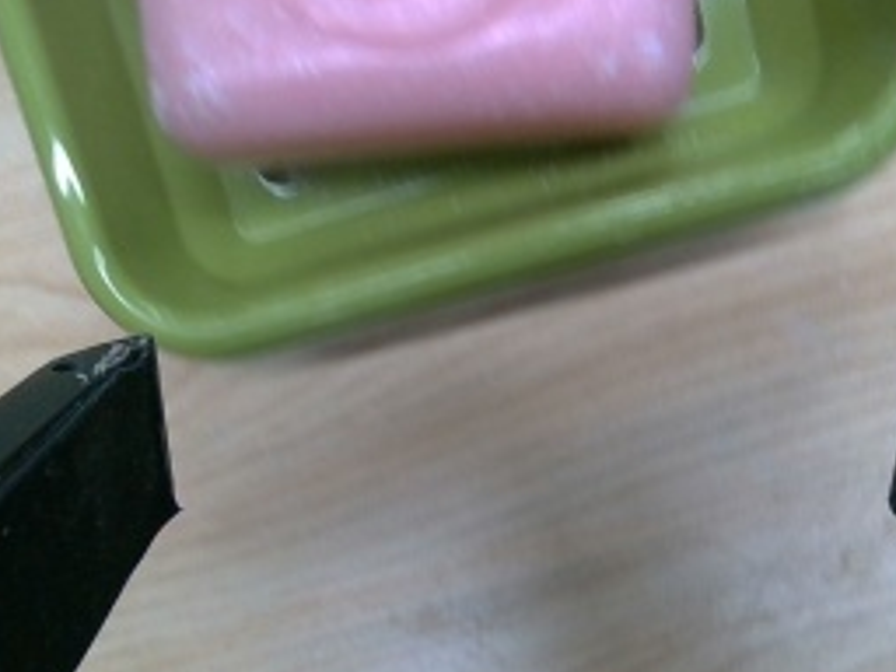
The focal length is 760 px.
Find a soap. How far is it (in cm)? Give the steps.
Pixel: (411, 22)
Edges: (145, 47), (694, 47)
Span in the image = 694 - 145 = 549 px
Real span ~ 7.4 cm
Distance from the camera = focal length * real span / span in the image = 760 * 7.4 / 549 = 10.2 cm
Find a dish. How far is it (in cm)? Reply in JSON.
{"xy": [498, 267], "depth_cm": 10.8}
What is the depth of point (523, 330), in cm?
14.6
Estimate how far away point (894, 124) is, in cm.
10.1
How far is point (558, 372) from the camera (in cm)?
14.7
